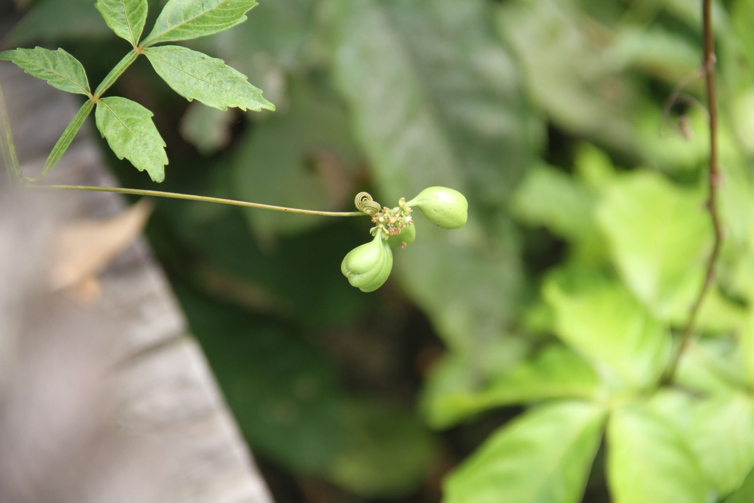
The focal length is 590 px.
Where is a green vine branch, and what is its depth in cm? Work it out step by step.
Position in the image: (203, 199)
Edge pixels: (25, 184), (366, 214)
Span in the image = √((366 - 25)² + (214 - 184)²) = 342 px
Real span ≈ 9.9 cm
Depth = focal length × real span / span in the image = 590 × 9.9 / 342 = 17.1 cm
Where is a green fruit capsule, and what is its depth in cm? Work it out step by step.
Position in the image: (368, 265)
Edge pixels: (351, 285), (386, 242)
Span in the image = √((386 - 351)² + (285 - 242)²) = 55 px
Real span ≈ 1.6 cm
Depth = focal length × real span / span in the image = 590 × 1.6 / 55 = 17.2 cm
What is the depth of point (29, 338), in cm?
24.6
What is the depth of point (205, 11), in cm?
18.0
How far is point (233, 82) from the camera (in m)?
0.18
